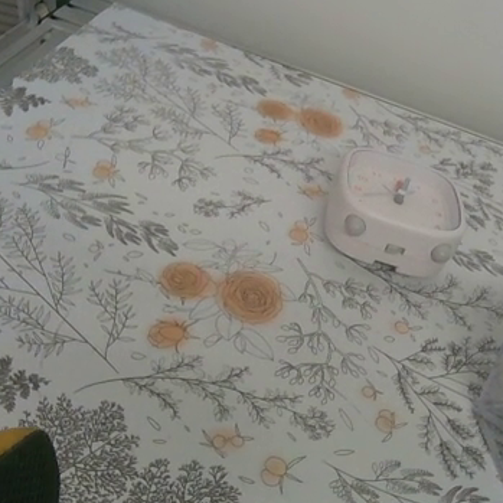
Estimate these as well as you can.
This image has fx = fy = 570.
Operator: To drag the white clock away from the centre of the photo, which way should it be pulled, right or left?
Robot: right
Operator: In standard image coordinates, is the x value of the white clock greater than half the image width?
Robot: yes
